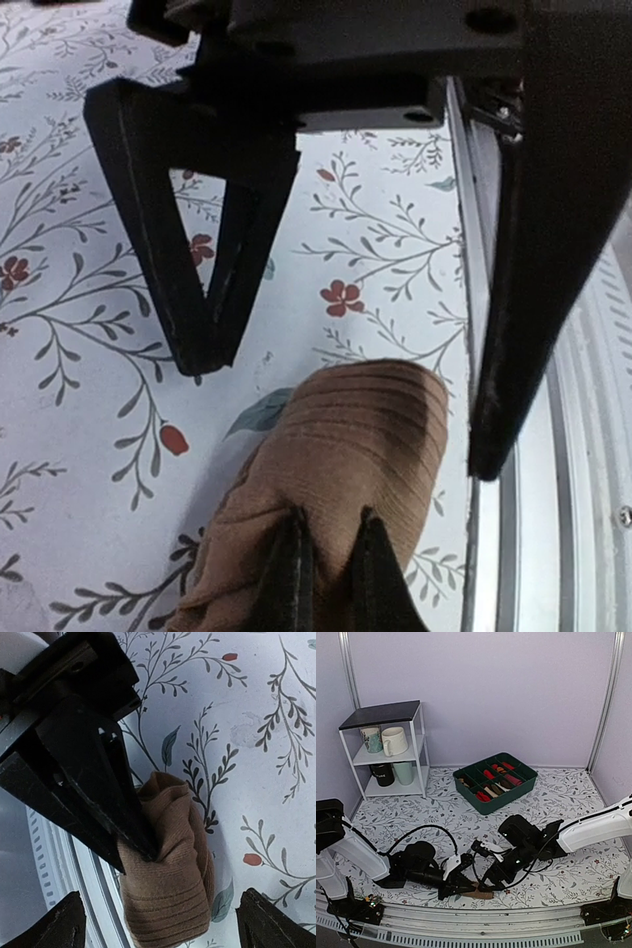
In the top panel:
Q: what depth is the metal rail at (573, 513) at
Give it in cm. Answer in a sentence.
A: The metal rail at (573, 513) has a depth from the camera of 14.7 cm.
Q: Say the depth of the surface at (382, 95). Give it in cm. Answer in a sentence.
A: The surface at (382, 95) appears at a camera distance of 10.0 cm.
Q: Depth reading at the surface at (6, 122), in cm? Answer in a sentence.
A: Along the camera's viewing axis, the surface at (6, 122) is 18.9 cm out.
Q: Distance of the surface at (429, 429) from the lens, in cm? Answer in a sentence.
A: The surface at (429, 429) has a depth from the camera of 10.8 cm.
Q: Please tell me the depth of the surface at (85, 207) as seen from the camera. Give it in cm. Answer in a sentence.
A: From where the picture was taken, the surface at (85, 207) is about 17.1 cm away.
Q: Estimate the camera's range to the surface at (100, 214). Give it in cm. Answer in a sentence.
A: From the lens, the surface at (100, 214) is about 17.1 cm away.
